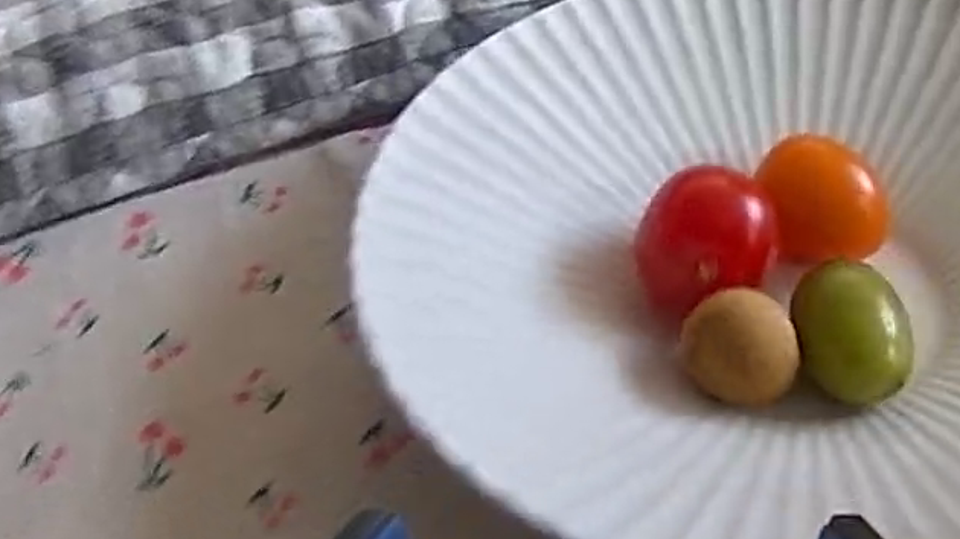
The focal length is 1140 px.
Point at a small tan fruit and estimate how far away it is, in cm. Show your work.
Location: (741, 349)
Endpoints: (698, 305), (785, 392)
Span in the image = sqrt((785 - 698)^2 + (392 - 305)^2) = 123 px
Physical span ≈ 2.7 cm
Distance = focal length * physical span / span in the image = 1140 * 2.7 / 123 = 25.0 cm
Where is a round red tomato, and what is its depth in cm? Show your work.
Location: (706, 232)
Endpoints: (636, 267), (769, 203)
Span in the image = sqrt((769 - 636)^2 + (267 - 203)^2) = 148 px
Physical span ≈ 3.5 cm
Distance = focal length * physical span / span in the image = 1140 * 3.5 / 148 = 27.0 cm
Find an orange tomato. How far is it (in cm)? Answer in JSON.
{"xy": [834, 212], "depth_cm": 27.6}
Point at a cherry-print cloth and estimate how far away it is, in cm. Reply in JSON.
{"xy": [122, 404], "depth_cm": 26.7}
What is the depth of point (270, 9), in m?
0.335
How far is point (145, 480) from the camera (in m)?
0.251
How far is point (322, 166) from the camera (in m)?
0.327
